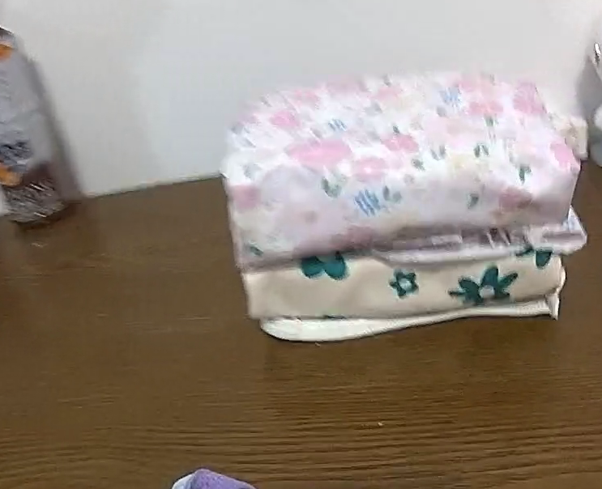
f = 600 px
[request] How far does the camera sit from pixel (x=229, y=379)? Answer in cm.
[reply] 30.3 centimeters.
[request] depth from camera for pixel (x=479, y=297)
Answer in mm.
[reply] 305 millimeters.
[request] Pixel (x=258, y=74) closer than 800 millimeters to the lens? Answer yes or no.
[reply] Yes.
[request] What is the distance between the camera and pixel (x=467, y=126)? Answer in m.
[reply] 0.279 meters.
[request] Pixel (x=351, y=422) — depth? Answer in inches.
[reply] 10.6 inches.
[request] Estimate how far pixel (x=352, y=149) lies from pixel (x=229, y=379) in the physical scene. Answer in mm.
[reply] 130 millimeters.
